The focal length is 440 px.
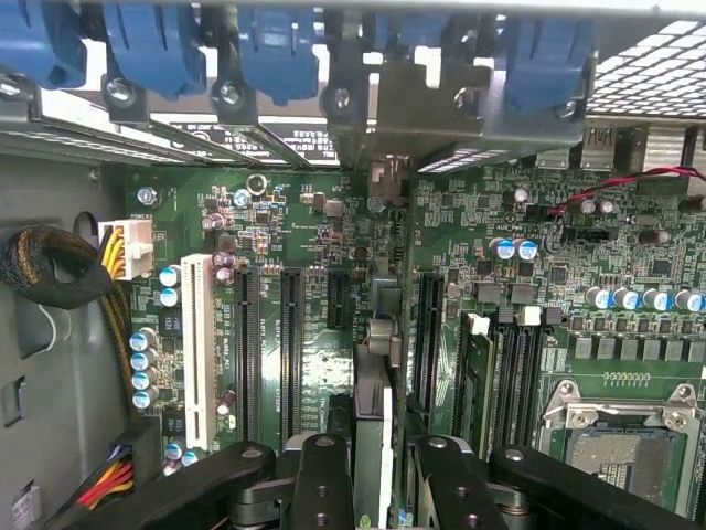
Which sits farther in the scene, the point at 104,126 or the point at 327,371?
the point at 327,371

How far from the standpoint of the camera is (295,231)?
0.19m

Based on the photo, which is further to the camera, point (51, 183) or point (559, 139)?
point (51, 183)

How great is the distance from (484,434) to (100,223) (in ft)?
0.61

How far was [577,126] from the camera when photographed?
0.08m

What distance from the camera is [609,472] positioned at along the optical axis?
0.21m

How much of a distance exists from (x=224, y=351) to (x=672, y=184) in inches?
7.77

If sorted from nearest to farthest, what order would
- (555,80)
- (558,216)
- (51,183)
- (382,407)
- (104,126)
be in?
(555,80) → (104,126) → (382,407) → (51,183) → (558,216)

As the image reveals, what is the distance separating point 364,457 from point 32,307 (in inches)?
4.82

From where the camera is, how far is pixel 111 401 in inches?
7.70

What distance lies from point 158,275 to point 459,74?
0.16 metres

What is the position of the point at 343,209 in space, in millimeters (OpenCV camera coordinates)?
(-4, -27, 190)

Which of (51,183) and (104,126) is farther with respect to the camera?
(51,183)

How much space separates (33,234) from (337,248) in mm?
110

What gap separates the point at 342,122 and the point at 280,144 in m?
0.04

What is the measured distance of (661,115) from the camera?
0.15 metres

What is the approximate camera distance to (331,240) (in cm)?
19.2

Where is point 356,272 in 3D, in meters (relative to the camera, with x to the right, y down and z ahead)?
(0.002, 0.001, 0.194)

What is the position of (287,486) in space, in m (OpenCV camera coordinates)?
(-0.014, 0.047, 0.093)

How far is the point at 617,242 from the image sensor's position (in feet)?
0.63

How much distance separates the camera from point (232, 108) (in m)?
0.08

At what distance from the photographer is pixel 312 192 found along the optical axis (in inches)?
7.44

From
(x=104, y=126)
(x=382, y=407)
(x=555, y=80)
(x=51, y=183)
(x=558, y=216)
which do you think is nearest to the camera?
(x=555, y=80)
